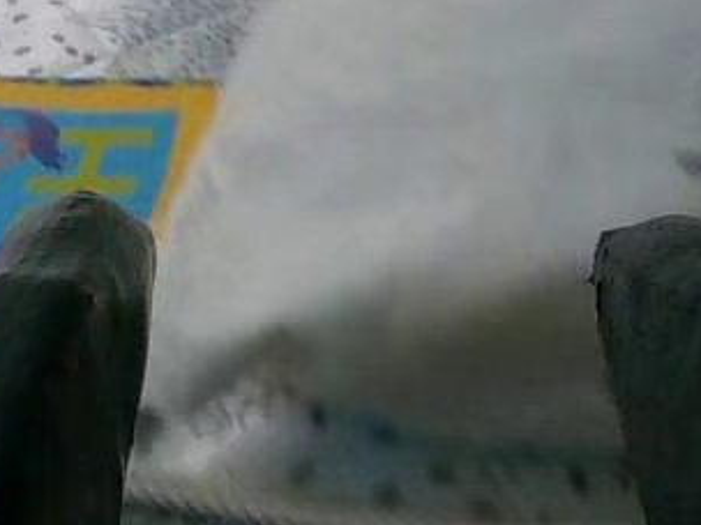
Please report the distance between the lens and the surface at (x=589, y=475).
approximately 28.5 cm
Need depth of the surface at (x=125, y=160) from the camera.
approximately 38.7 cm
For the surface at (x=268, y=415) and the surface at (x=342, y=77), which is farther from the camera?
the surface at (x=268, y=415)
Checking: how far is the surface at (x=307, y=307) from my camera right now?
approximately 23.4 cm
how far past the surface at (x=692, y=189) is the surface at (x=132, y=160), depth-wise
approximately 17.7 cm
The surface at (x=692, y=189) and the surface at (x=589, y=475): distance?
approximately 10.9 cm
